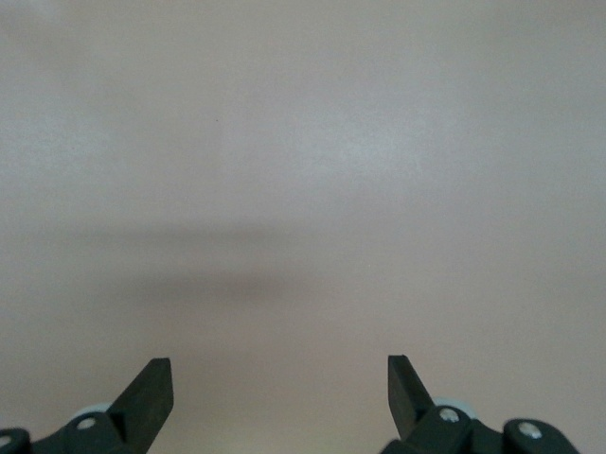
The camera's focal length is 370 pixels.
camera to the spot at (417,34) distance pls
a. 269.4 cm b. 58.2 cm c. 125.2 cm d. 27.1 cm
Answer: b
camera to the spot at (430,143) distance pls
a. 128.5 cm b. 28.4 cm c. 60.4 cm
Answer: c
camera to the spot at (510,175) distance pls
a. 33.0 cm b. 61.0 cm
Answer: b
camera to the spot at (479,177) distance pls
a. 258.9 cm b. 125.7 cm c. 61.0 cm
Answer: c
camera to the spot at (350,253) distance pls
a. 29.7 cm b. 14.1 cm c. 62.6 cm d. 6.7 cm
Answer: c
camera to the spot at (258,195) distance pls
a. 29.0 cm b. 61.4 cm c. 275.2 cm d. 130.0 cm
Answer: b
